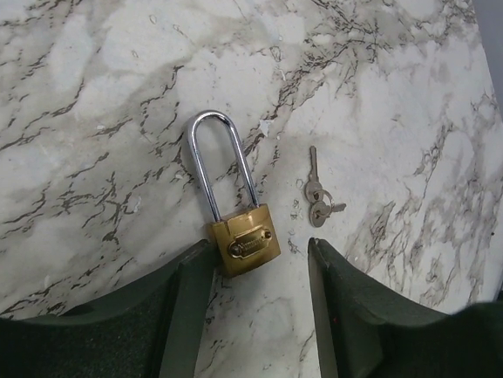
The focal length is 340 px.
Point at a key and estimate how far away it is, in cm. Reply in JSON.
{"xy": [312, 188], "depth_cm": 19.8}
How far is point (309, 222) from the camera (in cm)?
19.7
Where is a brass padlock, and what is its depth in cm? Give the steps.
Pixel: (244, 236)
Opposite edges: (205, 111), (254, 268)
Size in pixels = √((254 - 205)² + (268 - 111)²) = 164 px
True size ≈ 7.4 cm
Distance from the camera = focal length × true size / size in pixels = 340 × 7.4 / 164 = 15.3 cm
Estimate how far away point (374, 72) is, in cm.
25.1
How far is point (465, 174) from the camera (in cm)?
35.5
